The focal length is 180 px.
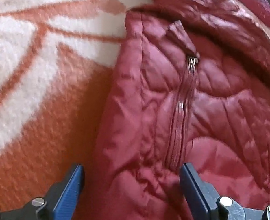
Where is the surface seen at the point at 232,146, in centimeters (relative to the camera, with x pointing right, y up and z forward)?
(10.4, -3.7, 16.8)

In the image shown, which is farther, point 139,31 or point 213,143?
point 139,31

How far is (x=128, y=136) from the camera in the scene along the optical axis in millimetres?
115

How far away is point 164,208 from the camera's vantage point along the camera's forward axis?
0.329 ft

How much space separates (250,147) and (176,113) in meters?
0.113

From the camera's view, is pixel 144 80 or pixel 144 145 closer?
pixel 144 145

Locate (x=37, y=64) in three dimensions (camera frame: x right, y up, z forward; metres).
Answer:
(-0.098, 0.047, 0.157)

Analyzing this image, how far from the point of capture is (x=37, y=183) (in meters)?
0.113

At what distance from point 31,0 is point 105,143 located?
0.808 ft

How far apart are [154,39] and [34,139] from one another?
0.157m

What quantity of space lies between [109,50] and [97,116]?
90 mm

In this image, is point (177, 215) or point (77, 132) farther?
point (77, 132)

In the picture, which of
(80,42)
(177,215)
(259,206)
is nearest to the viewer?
(177,215)

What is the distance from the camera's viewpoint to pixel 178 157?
0.131 m

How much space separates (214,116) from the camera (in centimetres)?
17.5

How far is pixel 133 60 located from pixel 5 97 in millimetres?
123

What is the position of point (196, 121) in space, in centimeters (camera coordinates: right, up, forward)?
(5.8, -1.0, 16.1)

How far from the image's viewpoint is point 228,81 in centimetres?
21.8

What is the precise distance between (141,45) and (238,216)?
0.164 metres

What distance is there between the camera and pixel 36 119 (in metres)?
0.135

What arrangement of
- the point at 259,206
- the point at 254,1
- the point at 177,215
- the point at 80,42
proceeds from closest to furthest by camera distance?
the point at 177,215, the point at 259,206, the point at 80,42, the point at 254,1

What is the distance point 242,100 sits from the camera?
0.708ft

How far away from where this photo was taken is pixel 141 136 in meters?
0.121
